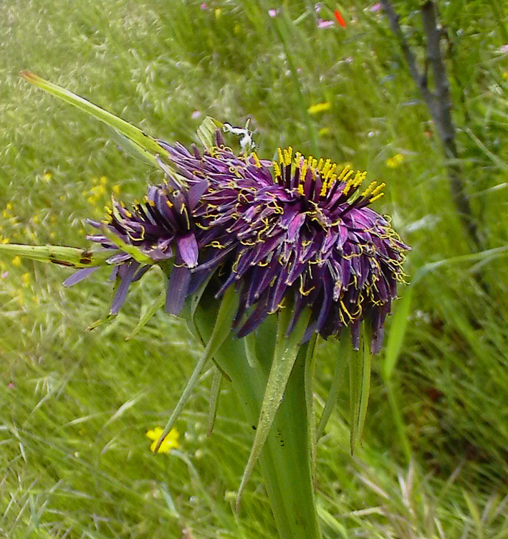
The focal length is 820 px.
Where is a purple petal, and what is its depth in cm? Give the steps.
Pixel: (124, 287)
Endpoints: (112, 314), (135, 260)
Size in pixels = sqrt((135 - 112)^2 + (314 - 260)^2) = 59 px
Actual size: about 1.5 cm
Distance = focal length * actual size / size in pixels = 820 * 1.5 / 59 = 20.8 cm
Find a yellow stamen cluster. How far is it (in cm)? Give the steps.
Pixel: (324, 173)
Endpoints: (252, 153), (382, 193)
Size in pixels = sqrt((382 - 252)^2 + (193 - 153)^2) = 136 px
Actual size: about 3.5 cm
Distance = focal length * actual size / size in pixels = 820 * 3.5 / 136 = 21.1 cm
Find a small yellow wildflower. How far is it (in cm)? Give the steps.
Pixel: (165, 441)
Endpoints: (147, 436), (179, 444)
Size in pixels = sqrt((179 - 147)^2 + (444 - 436)^2) = 33 px
Actual size: about 1.5 cm
Distance = focal length * actual size / size in pixels = 820 * 1.5 / 33 = 37.3 cm
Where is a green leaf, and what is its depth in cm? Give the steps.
Pixel: (275, 385)
Endpoints: (238, 507), (305, 311)
Size in pixels = sqrt((305 - 238)^2 + (507 - 311)^2) = 207 px
Actual size: about 4.8 cm
Distance = focal length * actual size / size in pixels = 820 * 4.8 / 207 = 19.0 cm
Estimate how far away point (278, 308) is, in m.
0.195
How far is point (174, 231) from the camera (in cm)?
20.1
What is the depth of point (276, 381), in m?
0.190
